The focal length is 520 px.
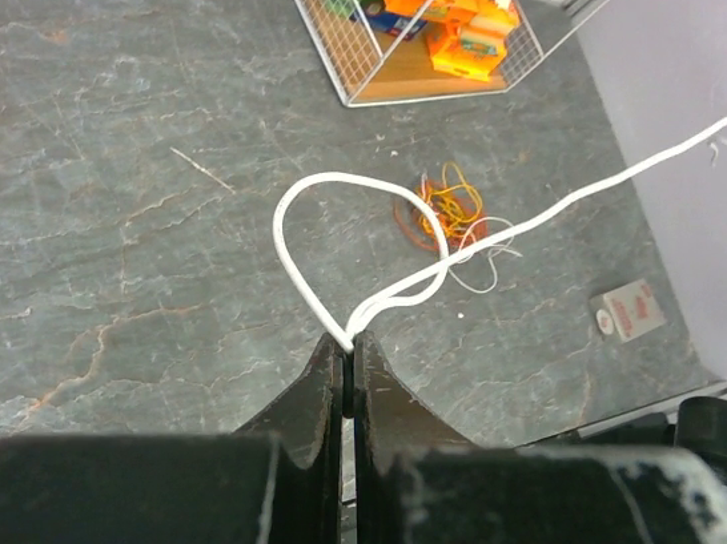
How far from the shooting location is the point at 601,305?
2.273ft

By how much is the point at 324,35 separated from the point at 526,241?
357mm

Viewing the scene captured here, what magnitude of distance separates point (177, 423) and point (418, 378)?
236 mm

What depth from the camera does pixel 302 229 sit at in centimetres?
51.3

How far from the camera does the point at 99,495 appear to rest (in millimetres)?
31

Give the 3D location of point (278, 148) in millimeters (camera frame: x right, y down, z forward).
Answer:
(-86, -125, 530)

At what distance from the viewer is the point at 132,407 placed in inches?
15.09

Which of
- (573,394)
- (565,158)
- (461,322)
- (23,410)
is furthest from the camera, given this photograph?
(565,158)

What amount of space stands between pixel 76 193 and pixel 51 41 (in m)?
0.14

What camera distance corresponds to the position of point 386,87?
24.79 inches

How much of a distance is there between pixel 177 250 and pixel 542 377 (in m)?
0.43

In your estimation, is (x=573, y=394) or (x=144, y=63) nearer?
(x=144, y=63)

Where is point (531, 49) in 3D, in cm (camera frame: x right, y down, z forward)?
(26.8, -35.4, 83.5)

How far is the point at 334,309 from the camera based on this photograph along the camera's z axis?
501 mm

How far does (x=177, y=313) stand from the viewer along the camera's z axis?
1.392 feet

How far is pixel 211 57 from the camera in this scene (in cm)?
52.6

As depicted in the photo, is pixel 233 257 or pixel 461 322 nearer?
pixel 233 257

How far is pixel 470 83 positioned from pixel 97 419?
0.61m

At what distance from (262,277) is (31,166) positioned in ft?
0.67

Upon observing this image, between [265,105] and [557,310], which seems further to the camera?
[557,310]

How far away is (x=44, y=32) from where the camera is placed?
446mm

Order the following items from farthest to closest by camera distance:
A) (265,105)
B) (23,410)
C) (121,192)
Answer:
1. (265,105)
2. (121,192)
3. (23,410)

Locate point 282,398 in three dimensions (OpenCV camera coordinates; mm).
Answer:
(-15, 24, 97)
